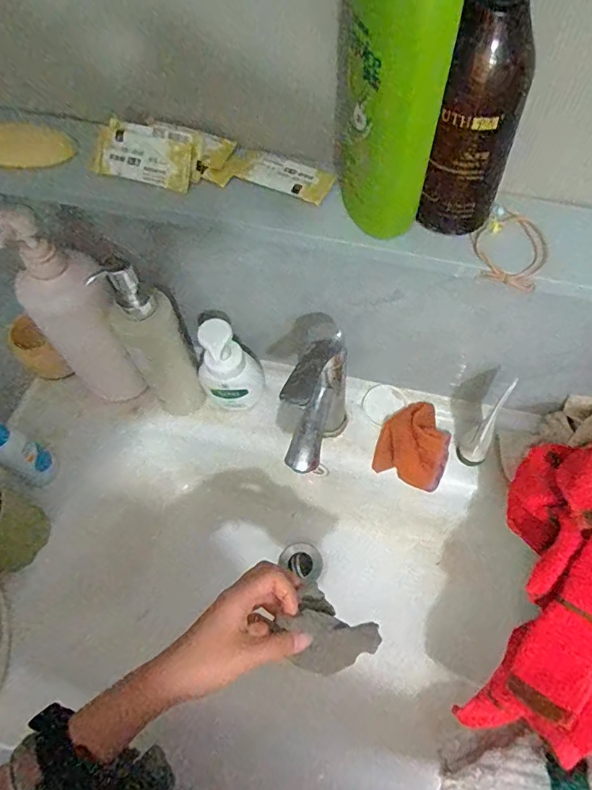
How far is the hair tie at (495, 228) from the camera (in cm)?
35.2
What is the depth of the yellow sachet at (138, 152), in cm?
36.9
